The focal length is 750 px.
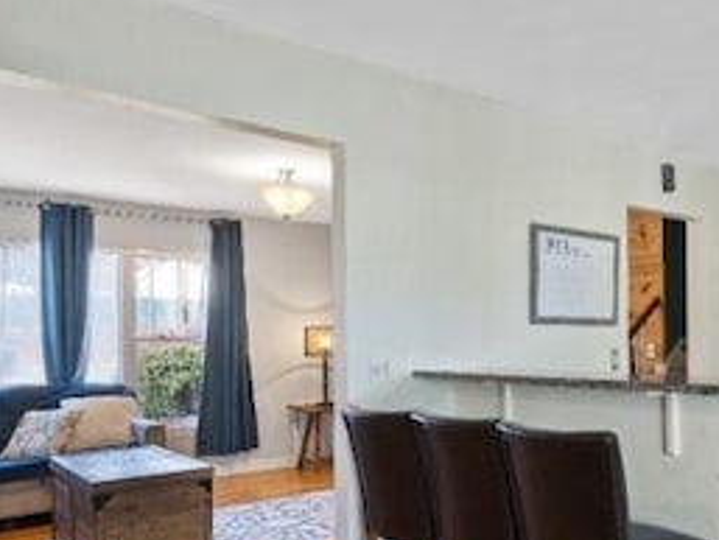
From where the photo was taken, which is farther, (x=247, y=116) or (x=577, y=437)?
(x=247, y=116)

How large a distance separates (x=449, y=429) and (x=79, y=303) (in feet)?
16.5

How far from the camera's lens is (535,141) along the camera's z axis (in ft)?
12.4

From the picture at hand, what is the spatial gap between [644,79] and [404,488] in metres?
2.08

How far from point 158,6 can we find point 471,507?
199cm

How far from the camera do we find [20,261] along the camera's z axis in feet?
22.7

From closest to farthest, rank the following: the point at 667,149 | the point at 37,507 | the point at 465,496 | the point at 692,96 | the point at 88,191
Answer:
the point at 465,496
the point at 692,96
the point at 667,149
the point at 37,507
the point at 88,191

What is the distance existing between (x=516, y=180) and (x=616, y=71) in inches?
29.5

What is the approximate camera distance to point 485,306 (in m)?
3.50

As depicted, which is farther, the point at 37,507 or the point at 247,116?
the point at 37,507

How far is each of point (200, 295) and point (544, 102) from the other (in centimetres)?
456

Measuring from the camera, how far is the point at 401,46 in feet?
10.2

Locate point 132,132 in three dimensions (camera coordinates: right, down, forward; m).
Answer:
(-1.16, -0.73, 4.79)

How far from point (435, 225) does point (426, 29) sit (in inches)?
32.8

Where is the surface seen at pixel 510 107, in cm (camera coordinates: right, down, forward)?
(76, -80, 371)

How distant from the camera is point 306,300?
778cm

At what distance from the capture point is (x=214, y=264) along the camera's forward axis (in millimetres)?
7276

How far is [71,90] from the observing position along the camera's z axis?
9.15 ft

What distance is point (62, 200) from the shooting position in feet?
22.8

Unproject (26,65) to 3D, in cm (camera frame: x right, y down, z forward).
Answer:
(-93, -59, 270)

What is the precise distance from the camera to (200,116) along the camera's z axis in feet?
9.74

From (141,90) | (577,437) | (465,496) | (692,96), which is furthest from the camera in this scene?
(692,96)

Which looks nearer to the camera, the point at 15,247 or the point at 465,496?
the point at 465,496
